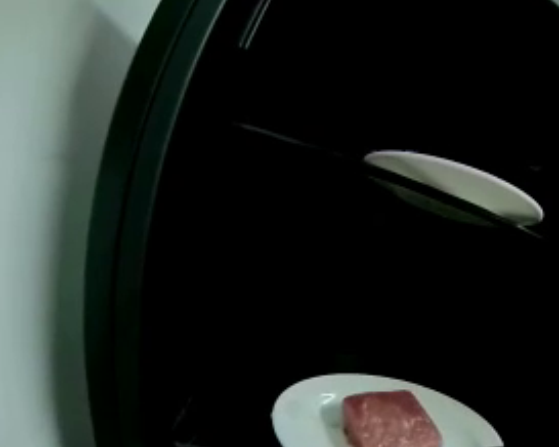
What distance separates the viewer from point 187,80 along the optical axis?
6.21 inches

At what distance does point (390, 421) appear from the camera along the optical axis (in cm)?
19.9

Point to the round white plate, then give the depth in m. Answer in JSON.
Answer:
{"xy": [304, 421], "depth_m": 0.208}

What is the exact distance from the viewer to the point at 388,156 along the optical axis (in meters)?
0.198

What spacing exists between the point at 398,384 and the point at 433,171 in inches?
7.69

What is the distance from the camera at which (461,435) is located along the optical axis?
189 mm

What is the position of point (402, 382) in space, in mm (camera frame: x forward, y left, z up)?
(244, -104, -146)

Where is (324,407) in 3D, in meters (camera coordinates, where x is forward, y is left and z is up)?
(0.229, -0.027, -0.149)

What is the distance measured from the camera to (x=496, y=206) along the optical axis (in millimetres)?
180

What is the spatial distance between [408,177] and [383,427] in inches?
7.41

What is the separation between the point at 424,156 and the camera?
18.0 cm

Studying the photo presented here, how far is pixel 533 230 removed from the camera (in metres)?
0.202

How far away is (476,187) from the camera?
6.85 inches

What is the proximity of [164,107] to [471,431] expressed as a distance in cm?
31.5

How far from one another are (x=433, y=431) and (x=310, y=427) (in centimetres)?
10.1
